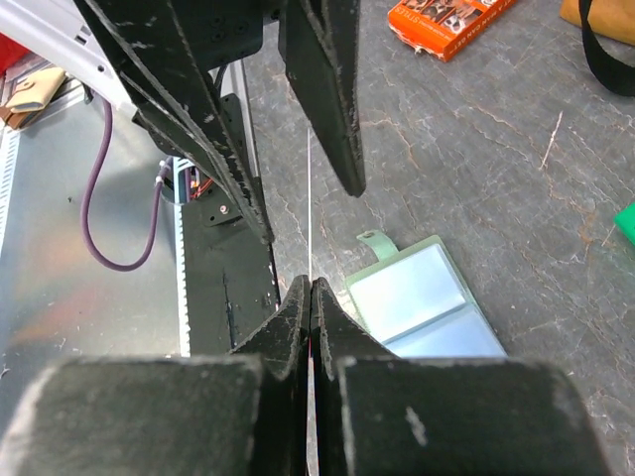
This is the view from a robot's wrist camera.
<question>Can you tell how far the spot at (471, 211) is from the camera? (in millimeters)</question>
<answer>384</answer>
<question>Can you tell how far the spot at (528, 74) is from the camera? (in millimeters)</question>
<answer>413</answer>
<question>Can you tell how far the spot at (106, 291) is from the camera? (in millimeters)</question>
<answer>515</answer>
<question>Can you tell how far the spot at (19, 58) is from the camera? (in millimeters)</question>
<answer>816</answer>
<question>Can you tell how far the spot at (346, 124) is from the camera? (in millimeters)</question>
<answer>140</answer>
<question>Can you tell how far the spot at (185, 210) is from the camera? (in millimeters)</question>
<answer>514</answer>
